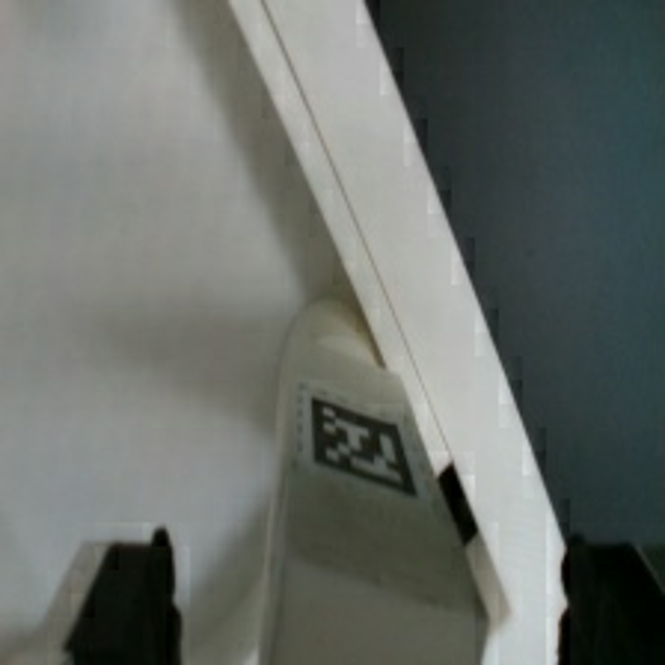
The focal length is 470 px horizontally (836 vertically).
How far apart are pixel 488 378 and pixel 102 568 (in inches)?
4.04

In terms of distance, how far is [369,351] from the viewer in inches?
5.60

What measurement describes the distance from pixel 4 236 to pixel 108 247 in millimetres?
31

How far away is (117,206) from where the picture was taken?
0.15 m

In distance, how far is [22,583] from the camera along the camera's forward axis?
161 mm

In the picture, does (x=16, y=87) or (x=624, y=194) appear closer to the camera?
(x=16, y=87)

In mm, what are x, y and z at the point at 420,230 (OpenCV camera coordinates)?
(23, -15, 128)

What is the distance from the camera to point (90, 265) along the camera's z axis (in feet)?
0.49

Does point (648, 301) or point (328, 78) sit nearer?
point (328, 78)

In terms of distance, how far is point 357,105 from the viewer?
0.400ft

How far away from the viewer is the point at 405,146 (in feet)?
0.41

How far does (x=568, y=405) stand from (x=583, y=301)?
2.2 cm

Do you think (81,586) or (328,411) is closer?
(81,586)

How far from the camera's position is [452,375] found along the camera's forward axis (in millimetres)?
135

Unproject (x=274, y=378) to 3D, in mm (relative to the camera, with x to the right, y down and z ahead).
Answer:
(-21, 10, 158)

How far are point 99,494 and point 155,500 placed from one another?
1.8cm

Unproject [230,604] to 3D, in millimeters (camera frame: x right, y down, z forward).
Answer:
(-38, 56, 168)

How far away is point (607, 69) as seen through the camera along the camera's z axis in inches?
6.16

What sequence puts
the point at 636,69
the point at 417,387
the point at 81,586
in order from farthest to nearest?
the point at 636,69 > the point at 417,387 > the point at 81,586

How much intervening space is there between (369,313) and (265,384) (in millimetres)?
44

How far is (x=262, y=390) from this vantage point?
0.520 ft

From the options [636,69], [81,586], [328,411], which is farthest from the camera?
[636,69]

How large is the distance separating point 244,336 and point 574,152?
0.382ft
